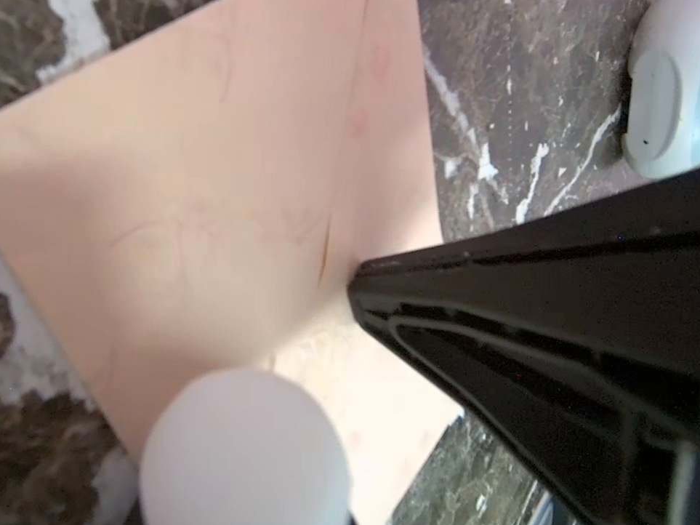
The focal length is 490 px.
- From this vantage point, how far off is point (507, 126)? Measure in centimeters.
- Around 19.8 cm.
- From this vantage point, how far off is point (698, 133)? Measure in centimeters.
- Around 32.1 cm.
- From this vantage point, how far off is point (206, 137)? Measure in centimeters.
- Around 8.4 cm.
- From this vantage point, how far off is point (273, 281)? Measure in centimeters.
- Around 10.7 cm.
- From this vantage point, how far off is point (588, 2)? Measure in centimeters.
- Around 24.6 cm.
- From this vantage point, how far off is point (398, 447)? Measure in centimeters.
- Around 17.5 cm.
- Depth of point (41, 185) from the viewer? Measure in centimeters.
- Around 6.2 cm.
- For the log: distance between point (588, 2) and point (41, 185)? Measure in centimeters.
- Around 25.8 cm.
